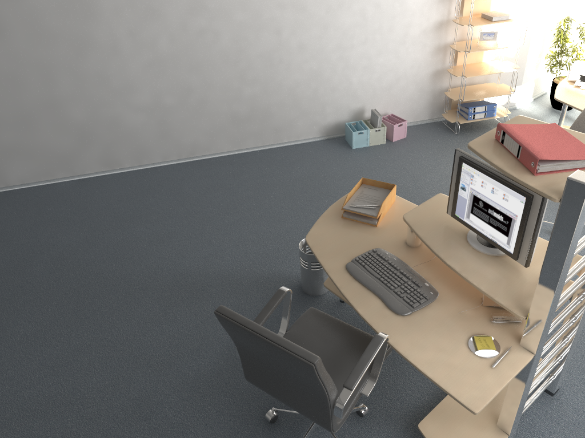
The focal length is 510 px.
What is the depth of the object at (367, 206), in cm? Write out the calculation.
Opposite edges: (351, 205), (379, 205)
Real size ≈ 16.7 cm
Apparent size = 379 - 351 = 28 px
Depth = focal length × real size / apparent size = 510 × 16.7 / 28 = 304.2 cm
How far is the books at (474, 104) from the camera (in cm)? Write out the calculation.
Opposite edges: (460, 108), (496, 106)
Real size ≈ 39.2 cm
Apparent size = √((496 - 460)² + (108 - 106)²) = 36 px
Depth = focal length × real size / apparent size = 510 × 39.2 / 36 = 555.3 cm
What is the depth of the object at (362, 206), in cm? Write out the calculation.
Opposite edges: (349, 206), (379, 206)
Real size ≈ 17.4 cm
Apparent size = 379 - 349 = 30 px
Depth = focal length × real size / apparent size = 510 × 17.4 / 30 = 295.8 cm
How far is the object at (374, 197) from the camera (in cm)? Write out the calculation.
Opposite edges: (349, 192), (392, 203)
Real size ≈ 26.7 cm
Apparent size = √((392 - 349)² + (203 - 192)²) = 44 px
Depth = focal length × real size / apparent size = 510 × 26.7 / 44 = 309.5 cm
